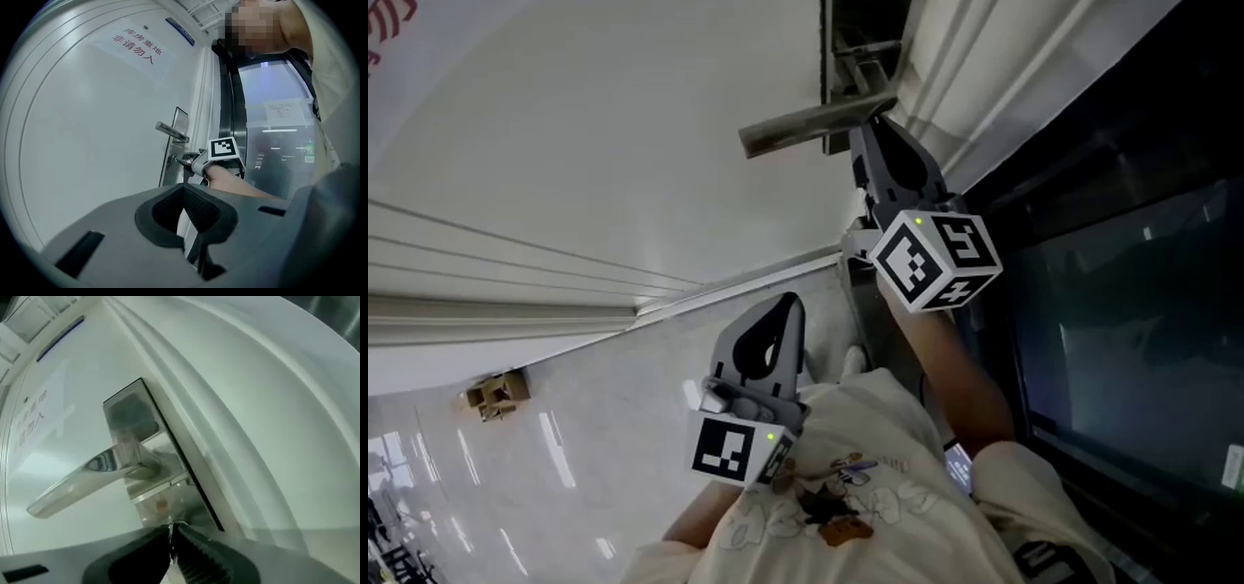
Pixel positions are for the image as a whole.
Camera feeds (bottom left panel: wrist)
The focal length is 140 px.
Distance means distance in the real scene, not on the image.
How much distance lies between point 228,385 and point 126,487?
0.13m

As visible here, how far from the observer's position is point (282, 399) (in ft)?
0.30

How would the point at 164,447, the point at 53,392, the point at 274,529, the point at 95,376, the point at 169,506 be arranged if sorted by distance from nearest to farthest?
the point at 274,529, the point at 169,506, the point at 164,447, the point at 95,376, the point at 53,392

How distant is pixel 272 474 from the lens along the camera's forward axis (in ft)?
0.27

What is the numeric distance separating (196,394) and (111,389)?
0.15 metres

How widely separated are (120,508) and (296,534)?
15.6 centimetres

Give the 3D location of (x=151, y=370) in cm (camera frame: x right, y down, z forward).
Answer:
(-3.8, -9.6, 18.4)

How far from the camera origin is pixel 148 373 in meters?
0.19

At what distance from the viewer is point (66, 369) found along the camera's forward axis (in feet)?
0.96

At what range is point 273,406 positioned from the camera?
9.1 centimetres

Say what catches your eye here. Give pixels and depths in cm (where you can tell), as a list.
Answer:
- lock (158,496): 12.0 cm
- key (172,529)

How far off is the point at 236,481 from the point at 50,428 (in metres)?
0.33

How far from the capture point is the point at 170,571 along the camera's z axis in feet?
0.31

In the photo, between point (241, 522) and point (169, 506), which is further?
point (169, 506)

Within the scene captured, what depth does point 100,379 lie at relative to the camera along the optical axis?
22.1 centimetres

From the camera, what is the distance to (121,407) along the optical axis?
0.18 metres

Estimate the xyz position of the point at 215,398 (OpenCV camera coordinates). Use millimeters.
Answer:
(29, -35, 114)
